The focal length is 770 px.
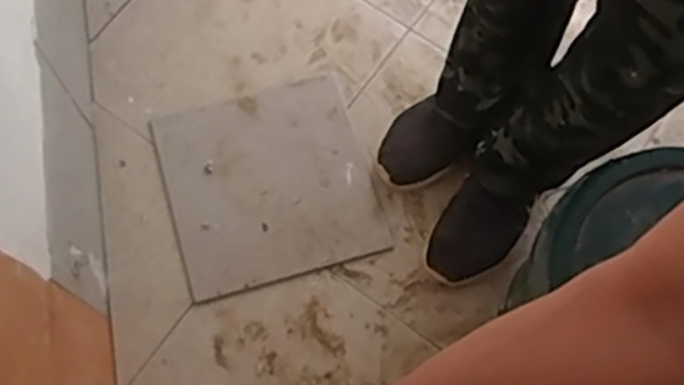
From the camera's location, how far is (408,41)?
133.0 cm

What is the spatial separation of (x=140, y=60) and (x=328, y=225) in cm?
43.5

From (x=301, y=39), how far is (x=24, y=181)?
601 mm

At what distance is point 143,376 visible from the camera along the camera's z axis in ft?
3.640

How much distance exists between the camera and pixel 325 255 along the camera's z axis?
1.175 metres

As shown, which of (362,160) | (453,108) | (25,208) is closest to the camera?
(25,208)

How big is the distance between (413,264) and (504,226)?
14.8 cm

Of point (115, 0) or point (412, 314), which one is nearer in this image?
point (412, 314)

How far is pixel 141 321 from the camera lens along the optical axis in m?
1.127

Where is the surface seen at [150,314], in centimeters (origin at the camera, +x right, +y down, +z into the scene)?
(-28.9, 18.3, 113.3)

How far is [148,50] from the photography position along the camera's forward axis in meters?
1.295

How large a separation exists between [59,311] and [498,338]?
660 millimetres

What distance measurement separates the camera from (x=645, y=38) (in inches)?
27.47

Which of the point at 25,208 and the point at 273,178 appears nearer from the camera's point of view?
the point at 25,208

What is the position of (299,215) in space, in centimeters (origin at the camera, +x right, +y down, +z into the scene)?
(-6.9, 3.6, 119.4)

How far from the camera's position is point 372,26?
52.56 inches

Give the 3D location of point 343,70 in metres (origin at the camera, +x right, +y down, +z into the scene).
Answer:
(0.000, -0.206, 1.299)

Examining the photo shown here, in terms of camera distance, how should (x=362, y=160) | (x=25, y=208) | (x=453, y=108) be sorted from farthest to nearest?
(x=362, y=160) > (x=453, y=108) > (x=25, y=208)

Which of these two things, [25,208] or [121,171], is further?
[121,171]

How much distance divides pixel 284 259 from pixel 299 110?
25.4 cm

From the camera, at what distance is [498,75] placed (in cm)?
111.1

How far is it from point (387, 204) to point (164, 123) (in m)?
0.381

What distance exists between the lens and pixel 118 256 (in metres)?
1.155
